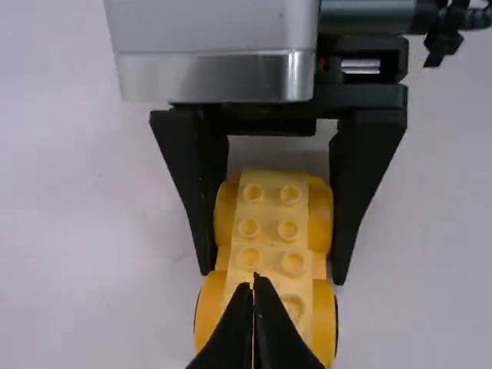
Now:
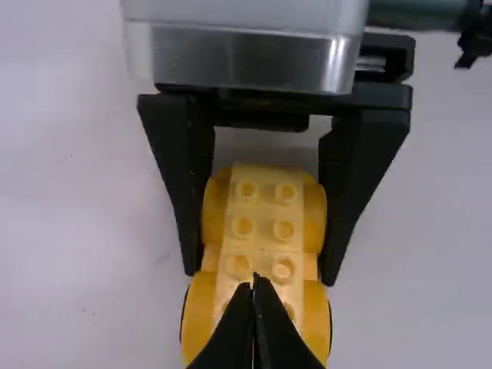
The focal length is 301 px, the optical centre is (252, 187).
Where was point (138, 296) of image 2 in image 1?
[159, 293]
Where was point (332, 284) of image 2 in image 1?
[342, 283]
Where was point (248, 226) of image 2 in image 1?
[254, 227]
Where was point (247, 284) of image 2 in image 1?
on the gripper
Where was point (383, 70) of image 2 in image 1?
[378, 72]
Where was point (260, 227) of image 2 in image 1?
[265, 227]
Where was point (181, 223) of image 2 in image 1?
[192, 225]
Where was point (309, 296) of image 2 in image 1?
[312, 292]
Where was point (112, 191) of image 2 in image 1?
[137, 198]
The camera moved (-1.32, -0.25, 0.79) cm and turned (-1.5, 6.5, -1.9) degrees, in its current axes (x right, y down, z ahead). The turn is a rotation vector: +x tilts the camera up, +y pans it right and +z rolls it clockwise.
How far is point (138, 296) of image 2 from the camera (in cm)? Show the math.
Same point in image 1: (159, 293)
Lens distortion: small
Without the rotation = (159, 293) rotated by (1.5, -6.5, 1.9) degrees = (118, 285)
Parallax in x = 118 - 138 = -20 px
Pixels from centre = 118 - 252 = -134 px
Depth = (focal length * move right - pixels from centre * move ahead) / parallax = (301 * (-1.32) - (-134) * 0.79) / (-20) = (-397.32 - (-105.86)) / (-20) = -291.46 / (-20) = 14.6 cm
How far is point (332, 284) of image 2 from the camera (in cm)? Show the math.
Same point in image 1: (342, 283)
Lens distortion: small
Without the rotation = (342, 283) rotated by (1.5, -6.5, 1.9) degrees = (302, 274)
Parallax in x = 302 - 332 = -30 px
Pixels from centre = 302 - 252 = 50 px
Depth = (focal length * move right - pixels from centre * move ahead) / parallax = (301 * (-1.32) - 50 * 0.79) / (-30) = (-397.32 - 39.5) / (-30) = -436.82 / (-30) = 14.6 cm
